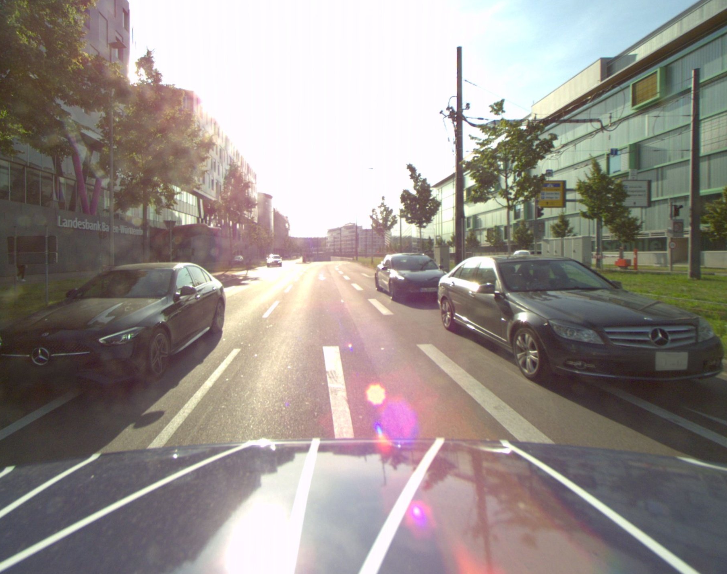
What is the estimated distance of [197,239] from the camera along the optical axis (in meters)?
56.2

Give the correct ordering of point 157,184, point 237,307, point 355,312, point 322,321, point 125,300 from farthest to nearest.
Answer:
point 157,184
point 237,307
point 355,312
point 322,321
point 125,300

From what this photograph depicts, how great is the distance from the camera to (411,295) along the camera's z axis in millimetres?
10933

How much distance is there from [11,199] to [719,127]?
60.2 m

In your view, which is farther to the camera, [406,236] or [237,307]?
[406,236]

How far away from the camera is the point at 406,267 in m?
14.3

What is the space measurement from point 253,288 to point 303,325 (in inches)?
386

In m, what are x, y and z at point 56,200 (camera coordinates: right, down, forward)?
(-26.12, -7.28, 27.56)

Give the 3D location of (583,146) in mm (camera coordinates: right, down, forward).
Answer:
(30899, -20247, 55544)

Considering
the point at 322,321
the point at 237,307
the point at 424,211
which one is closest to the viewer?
the point at 322,321

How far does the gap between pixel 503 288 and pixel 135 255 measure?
4050cm

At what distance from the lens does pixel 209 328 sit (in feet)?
21.9

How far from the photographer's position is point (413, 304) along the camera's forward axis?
11.6 meters

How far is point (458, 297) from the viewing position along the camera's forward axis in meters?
6.59

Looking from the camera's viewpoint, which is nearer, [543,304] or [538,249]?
[543,304]

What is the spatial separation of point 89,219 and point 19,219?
7452 millimetres

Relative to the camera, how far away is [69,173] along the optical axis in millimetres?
27169

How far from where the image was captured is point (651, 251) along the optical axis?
152ft

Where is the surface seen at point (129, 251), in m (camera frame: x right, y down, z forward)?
(-24.49, -3.60, 35.10)

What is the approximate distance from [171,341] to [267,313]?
16.7ft

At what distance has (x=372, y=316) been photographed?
939 centimetres

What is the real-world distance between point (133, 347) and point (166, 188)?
18.8 m

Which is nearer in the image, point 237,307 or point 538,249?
point 237,307
